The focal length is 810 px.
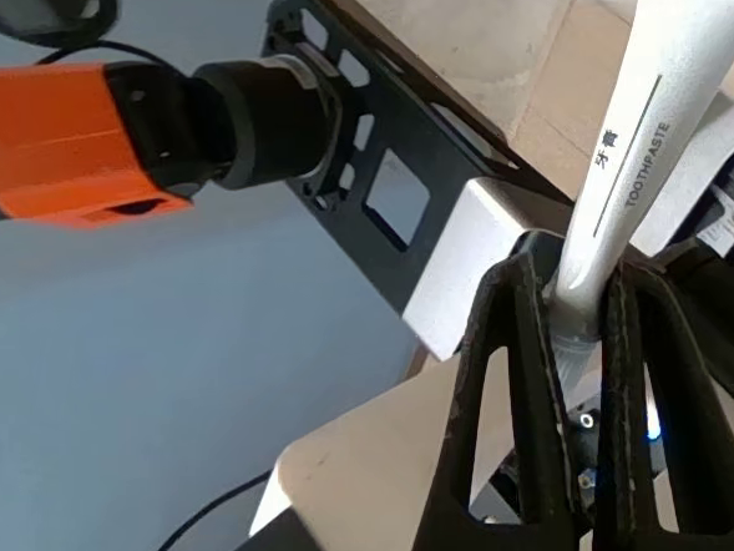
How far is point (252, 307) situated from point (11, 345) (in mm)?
298

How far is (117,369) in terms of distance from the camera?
1069mm

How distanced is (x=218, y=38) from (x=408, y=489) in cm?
125.4

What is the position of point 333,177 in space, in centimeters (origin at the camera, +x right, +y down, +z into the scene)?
(-2.3, -7.4, 62.3)

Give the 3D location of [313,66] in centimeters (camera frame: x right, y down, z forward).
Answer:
(-3.5, -14.7, 58.8)

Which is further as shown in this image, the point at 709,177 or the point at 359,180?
the point at 709,177

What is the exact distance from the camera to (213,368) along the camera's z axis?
3.789ft

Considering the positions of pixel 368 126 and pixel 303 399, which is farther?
pixel 303 399

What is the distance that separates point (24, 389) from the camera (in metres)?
1.01

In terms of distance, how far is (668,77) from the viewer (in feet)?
0.33

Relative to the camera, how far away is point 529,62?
1.26 metres

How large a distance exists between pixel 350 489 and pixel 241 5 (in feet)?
4.42

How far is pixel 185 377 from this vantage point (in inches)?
44.59

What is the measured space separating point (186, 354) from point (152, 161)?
0.66 metres

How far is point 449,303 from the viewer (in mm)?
549

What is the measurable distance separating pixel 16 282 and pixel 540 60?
0.79 m

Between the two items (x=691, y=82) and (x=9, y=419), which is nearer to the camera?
(x=691, y=82)

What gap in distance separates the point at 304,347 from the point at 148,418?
0.24m

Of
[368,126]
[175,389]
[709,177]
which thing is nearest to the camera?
[368,126]

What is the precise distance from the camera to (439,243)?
548 mm

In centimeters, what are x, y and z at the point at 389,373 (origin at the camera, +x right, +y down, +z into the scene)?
(4.2, 16.7, 138.3)

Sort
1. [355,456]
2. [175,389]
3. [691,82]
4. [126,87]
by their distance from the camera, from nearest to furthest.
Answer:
1. [691,82]
2. [355,456]
3. [126,87]
4. [175,389]

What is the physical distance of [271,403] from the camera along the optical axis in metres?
1.25
